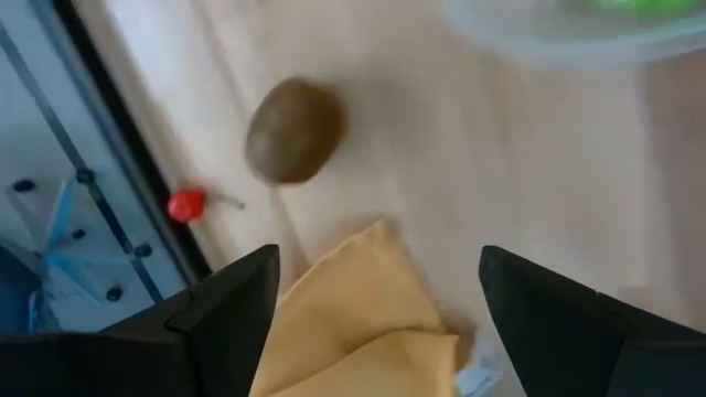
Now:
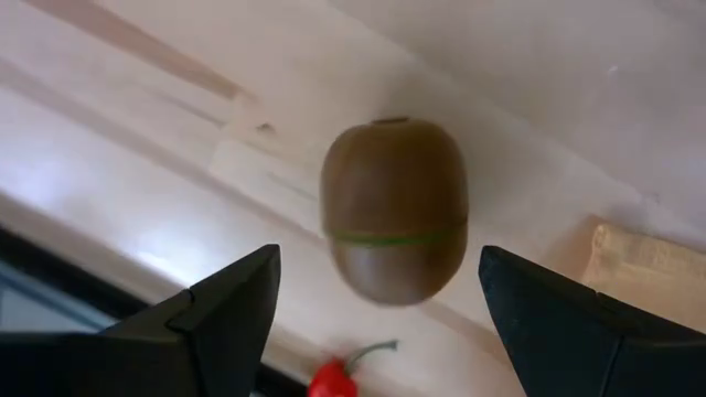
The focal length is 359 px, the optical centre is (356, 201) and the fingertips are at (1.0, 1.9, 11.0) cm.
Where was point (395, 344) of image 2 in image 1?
[242, 207]
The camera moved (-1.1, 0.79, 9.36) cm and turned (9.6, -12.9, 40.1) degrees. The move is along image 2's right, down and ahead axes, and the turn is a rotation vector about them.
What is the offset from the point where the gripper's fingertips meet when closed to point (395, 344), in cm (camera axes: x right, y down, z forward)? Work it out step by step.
In image 1: (242, 207)
Lens distortion: small
With the camera's turn undone = (242, 207) rotated by (-9.6, 12.9, -40.1) degrees = (368, 307)
Parallax in y = 307 - 344 = -37 px
Pixels from centre = 307 - 201 = 106 px
Depth = (focal length * move down - pixels from centre * move ahead) / parallax = (359 * 0.79 - 106 * 9.36) / (-37) = (283.61 - 992.16) / (-37) = -708.55 / (-37) = 19.1 cm
Right of the camera = (x - centre x) * depth / focal length = (395 - 356) * 19.1 / 359 = 2.1 cm
Down from the camera = (y - centre y) * depth / focal length = (344 - 201) * 19.1 / 359 = 7.6 cm
From the fingertips = (right, down, depth) - fingertips = (2.1, 7.6, 19.1) - (1.0, 1.9, 11.0) = (1.1, 5.7, 8.1) cm
Between the fingers? no
